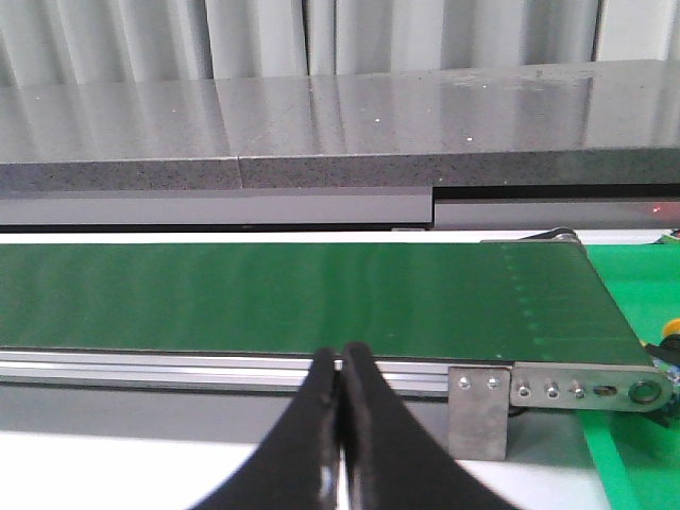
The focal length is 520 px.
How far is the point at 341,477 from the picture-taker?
0.101 meters

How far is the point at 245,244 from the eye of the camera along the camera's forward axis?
1.496ft

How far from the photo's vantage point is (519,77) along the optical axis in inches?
39.98

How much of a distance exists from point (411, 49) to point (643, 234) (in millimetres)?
747

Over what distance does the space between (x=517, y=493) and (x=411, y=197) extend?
377 millimetres

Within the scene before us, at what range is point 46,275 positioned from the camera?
0.435 meters

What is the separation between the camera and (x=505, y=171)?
0.573 m

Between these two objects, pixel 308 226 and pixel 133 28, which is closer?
pixel 308 226

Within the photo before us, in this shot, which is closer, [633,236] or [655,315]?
[655,315]

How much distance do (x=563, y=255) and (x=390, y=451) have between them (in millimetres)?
363

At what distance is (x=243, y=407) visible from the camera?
38.2 centimetres

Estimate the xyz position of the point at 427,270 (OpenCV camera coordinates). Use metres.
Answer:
(0.064, 0.020, 0.395)

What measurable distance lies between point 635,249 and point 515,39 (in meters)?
0.795

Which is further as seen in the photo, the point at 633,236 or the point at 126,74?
the point at 126,74

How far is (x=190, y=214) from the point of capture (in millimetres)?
668

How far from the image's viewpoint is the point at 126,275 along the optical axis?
1.394 ft

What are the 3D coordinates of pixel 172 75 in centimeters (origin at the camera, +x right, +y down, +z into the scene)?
(-41.6, -40.8, 127.2)
